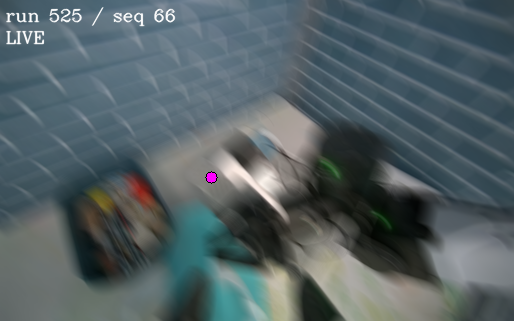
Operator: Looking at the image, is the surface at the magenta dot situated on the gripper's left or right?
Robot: Left
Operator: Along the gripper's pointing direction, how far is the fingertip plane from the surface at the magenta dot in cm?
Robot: 32.6 cm
